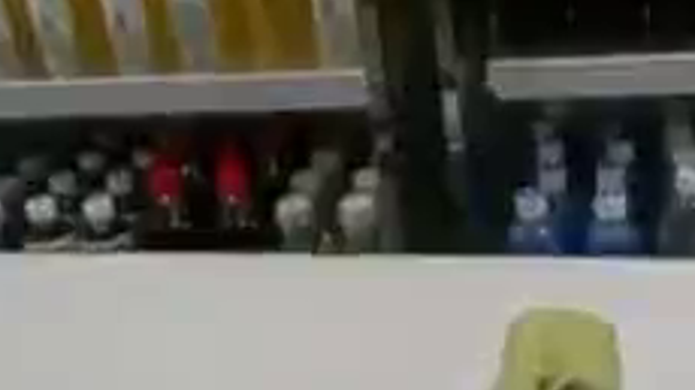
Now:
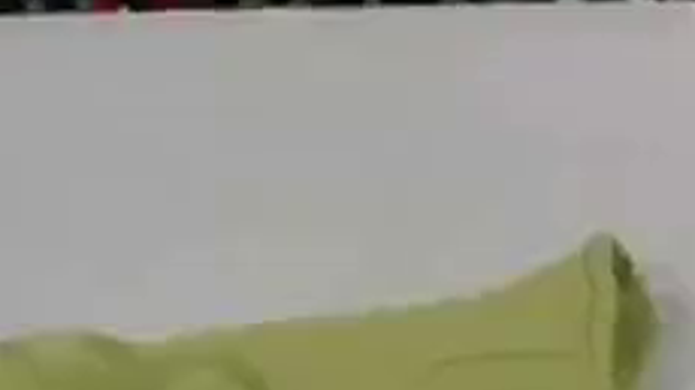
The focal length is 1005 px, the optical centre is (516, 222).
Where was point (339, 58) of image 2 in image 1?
[394, 354]
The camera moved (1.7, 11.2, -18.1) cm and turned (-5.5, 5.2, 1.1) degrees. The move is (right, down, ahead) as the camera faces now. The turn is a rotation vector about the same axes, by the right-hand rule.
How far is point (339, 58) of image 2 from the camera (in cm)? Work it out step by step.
Same point in image 1: (394, 354)
Lens distortion: small
Without the rotation = (394, 354) rotated by (5.5, -5.2, -1.1) degrees = (303, 261)
Parallax in y = 261 − 58 = 203 px
Pixels from centre = 261 − 222 = 39 px
Depth = (focal length × move down − pixels from centre × move ahead) / parallax = (1005 × 11.2 − 39 × (-18.1)) / 203 = (11256 − (-705.9)) / 203 = 11961.9 / 203 = 58.9 cm
